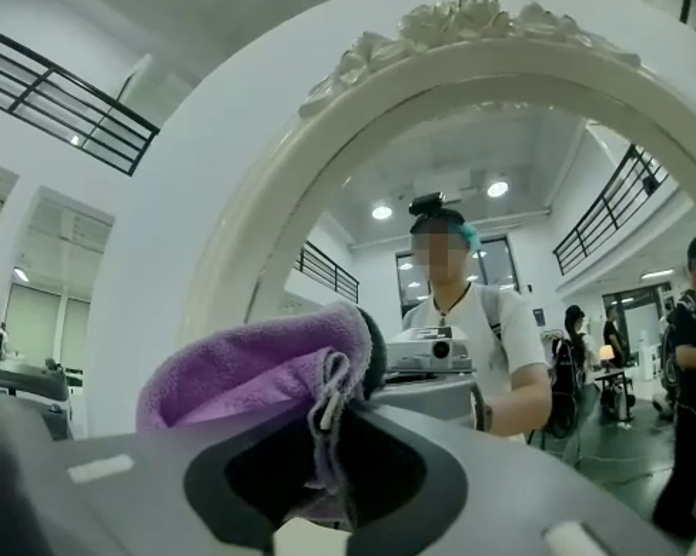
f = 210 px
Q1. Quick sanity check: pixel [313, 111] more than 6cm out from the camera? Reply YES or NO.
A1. YES

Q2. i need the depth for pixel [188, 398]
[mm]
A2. About 85mm

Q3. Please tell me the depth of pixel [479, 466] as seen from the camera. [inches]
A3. About 1.8in

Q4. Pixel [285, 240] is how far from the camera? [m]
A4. About 0.172m

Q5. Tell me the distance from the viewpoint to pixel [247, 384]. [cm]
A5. About 9.9cm

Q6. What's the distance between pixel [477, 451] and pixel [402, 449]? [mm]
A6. About 25mm

